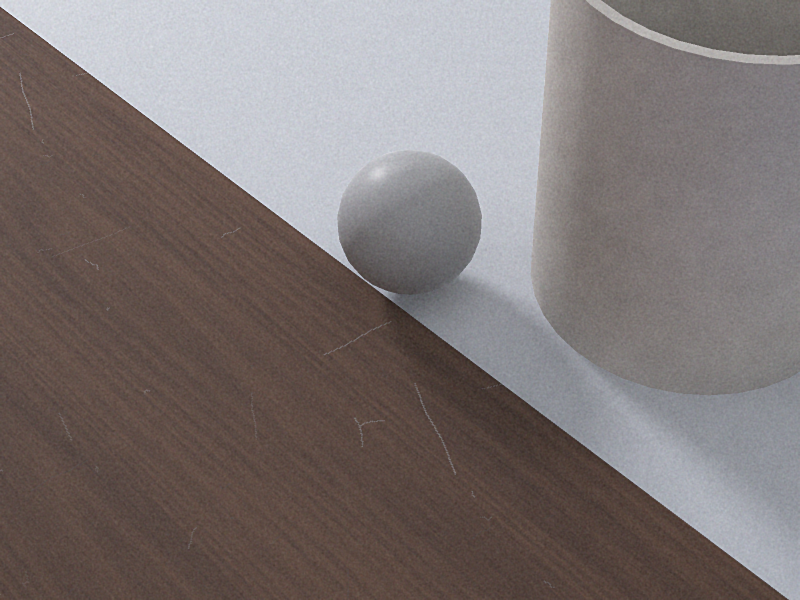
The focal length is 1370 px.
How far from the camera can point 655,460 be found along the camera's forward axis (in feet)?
1.14

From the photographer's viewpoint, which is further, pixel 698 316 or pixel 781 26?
pixel 781 26

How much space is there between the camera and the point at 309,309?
384 millimetres

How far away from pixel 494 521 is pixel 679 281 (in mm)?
74

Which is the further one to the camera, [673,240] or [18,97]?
[18,97]

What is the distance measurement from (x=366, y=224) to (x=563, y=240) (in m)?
0.05

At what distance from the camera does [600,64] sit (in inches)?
12.09

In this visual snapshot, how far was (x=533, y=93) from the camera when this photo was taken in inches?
17.80

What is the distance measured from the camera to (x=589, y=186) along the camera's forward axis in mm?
333

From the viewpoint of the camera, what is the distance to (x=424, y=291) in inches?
14.74

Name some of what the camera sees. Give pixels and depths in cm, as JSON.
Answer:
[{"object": "ball", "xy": [409, 222], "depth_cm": 35.9}]

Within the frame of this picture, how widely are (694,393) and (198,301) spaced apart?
0.14m

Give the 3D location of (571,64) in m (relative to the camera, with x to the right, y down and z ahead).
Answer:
(0.040, -0.055, 0.318)

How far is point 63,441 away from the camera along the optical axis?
1.159 ft

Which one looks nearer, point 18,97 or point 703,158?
point 703,158

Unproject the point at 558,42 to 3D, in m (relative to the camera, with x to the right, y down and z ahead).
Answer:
(0.037, -0.061, 0.323)

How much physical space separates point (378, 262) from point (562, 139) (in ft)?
0.20

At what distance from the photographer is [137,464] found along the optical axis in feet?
1.14
